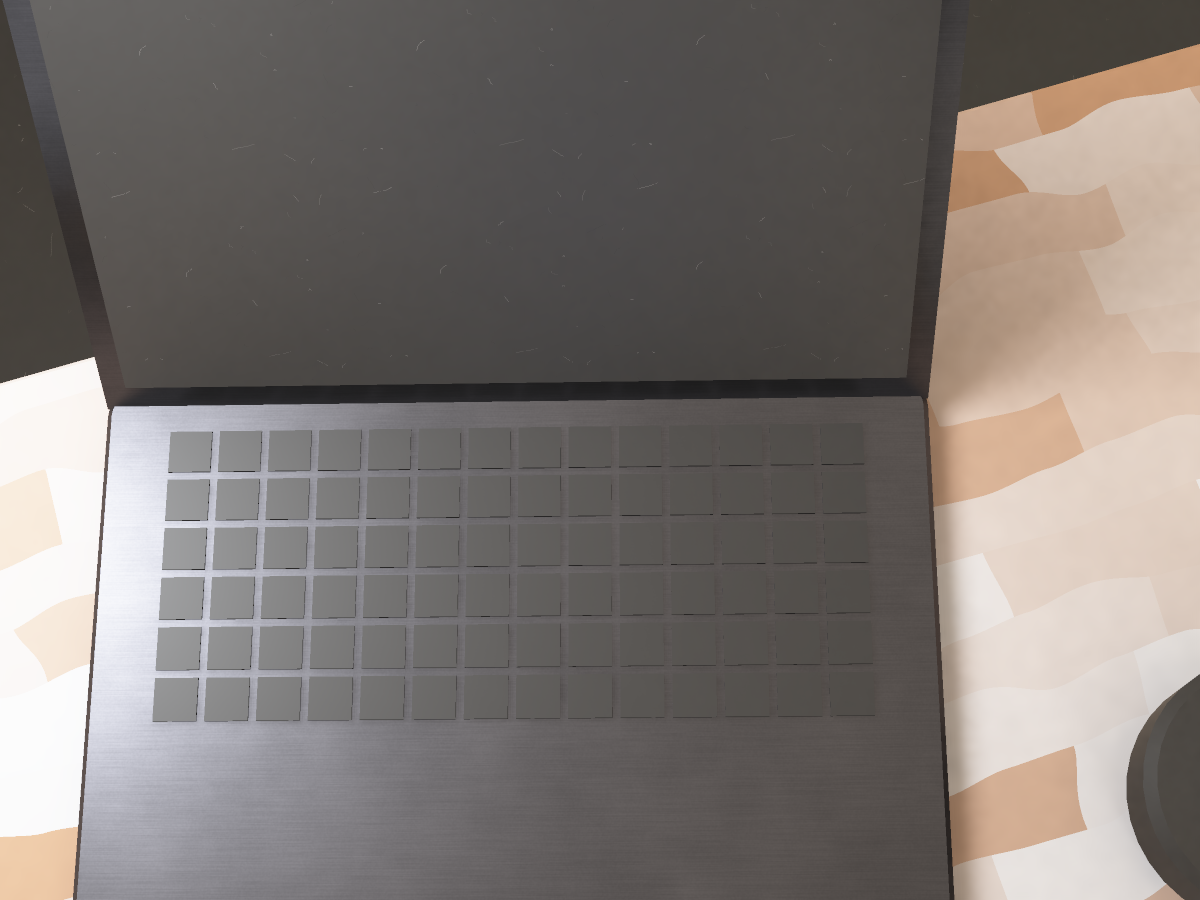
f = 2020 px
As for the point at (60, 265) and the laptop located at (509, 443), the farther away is the point at (60, 265).
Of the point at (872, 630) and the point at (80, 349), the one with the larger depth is the point at (80, 349).
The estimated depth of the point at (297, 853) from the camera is 72.4 cm.
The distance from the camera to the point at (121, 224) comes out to 71.7 cm.
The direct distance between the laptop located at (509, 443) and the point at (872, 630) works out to 15.3 cm.
